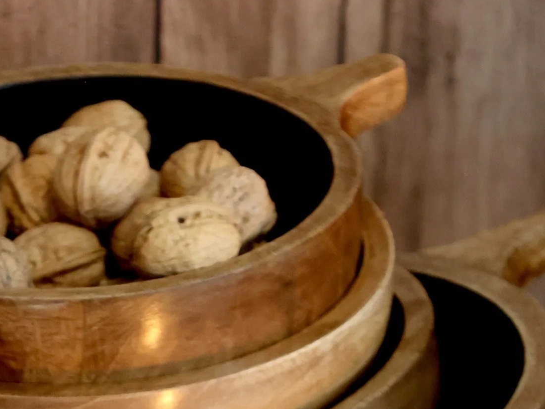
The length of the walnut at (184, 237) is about 0.04 m.
